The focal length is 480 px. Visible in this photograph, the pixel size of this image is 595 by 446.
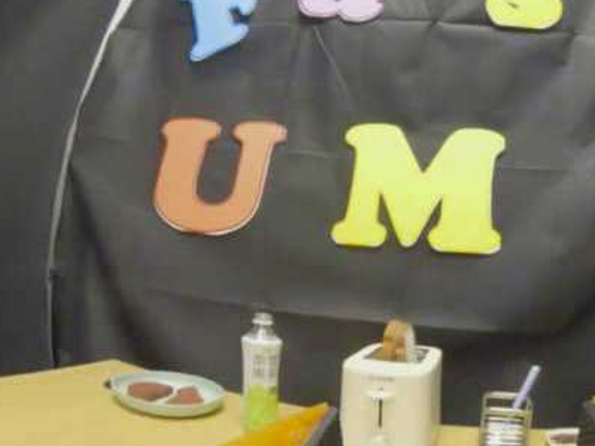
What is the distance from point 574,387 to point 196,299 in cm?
75.9

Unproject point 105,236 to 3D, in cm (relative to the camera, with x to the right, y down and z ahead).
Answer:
(-46.5, 3.6, 106.7)

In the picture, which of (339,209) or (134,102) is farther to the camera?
(134,102)

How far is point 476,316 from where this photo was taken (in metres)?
0.772

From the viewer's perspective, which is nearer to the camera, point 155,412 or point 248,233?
point 155,412

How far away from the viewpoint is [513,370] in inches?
28.95

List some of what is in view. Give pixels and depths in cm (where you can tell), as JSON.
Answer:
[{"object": "white toaster", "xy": [391, 400], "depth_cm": 54.7}, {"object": "small wire holder", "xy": [504, 425]}]

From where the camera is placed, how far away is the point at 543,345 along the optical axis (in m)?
0.720

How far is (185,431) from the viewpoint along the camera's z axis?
0.638m

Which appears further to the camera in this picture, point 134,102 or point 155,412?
point 134,102

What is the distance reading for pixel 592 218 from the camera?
0.713 metres

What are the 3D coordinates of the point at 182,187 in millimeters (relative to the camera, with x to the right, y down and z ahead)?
(-261, -87, 1048)

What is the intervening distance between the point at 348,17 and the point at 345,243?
0.570 meters

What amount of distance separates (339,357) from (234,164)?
49.0cm

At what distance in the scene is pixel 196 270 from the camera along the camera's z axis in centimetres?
99.9

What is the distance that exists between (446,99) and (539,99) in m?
0.180

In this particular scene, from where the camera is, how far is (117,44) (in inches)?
46.81

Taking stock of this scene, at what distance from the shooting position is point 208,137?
3.439ft
